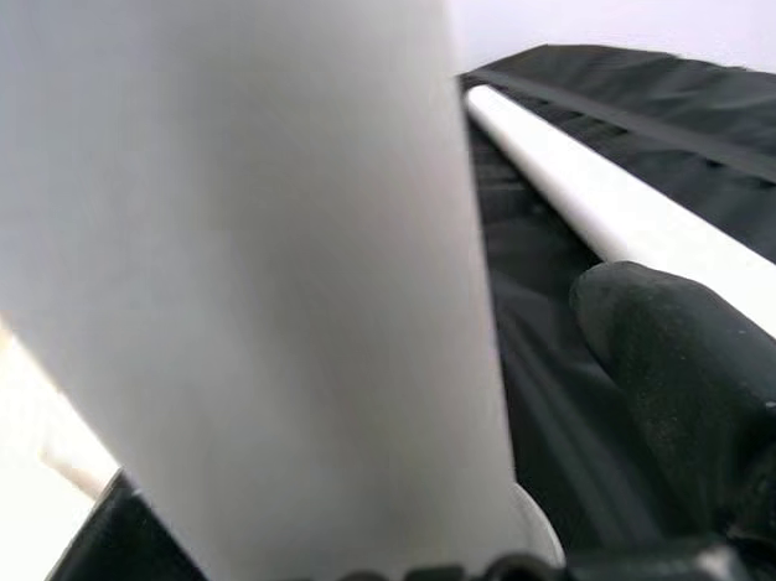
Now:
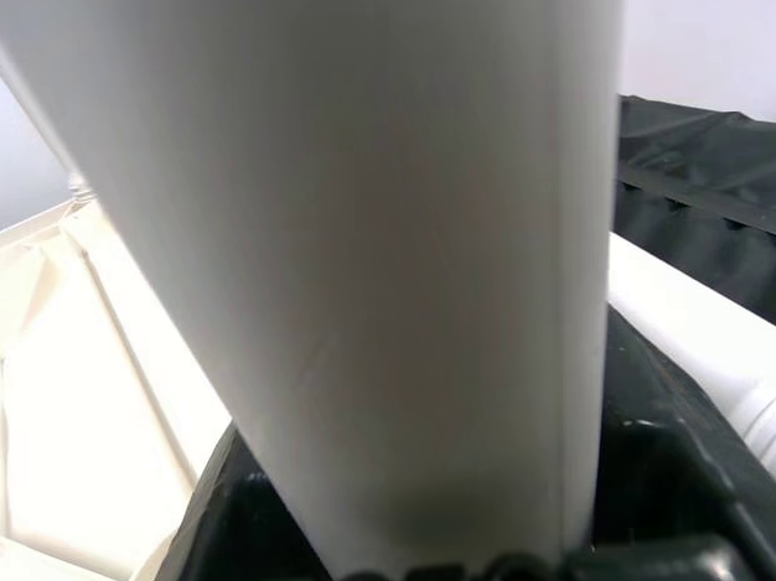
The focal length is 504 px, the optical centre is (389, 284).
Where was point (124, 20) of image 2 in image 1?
out of view
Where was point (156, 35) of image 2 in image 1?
out of view
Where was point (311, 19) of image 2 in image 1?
out of view
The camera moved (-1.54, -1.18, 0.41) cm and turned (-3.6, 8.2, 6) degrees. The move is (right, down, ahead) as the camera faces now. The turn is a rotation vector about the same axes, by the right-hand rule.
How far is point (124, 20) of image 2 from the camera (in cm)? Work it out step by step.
In image 1: out of view, so can't triangulate
Depth by eye ≈ 4.5 cm
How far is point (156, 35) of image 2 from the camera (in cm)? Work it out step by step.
In image 1: out of view, so can't triangulate
Depth by eye ≈ 4.5 cm
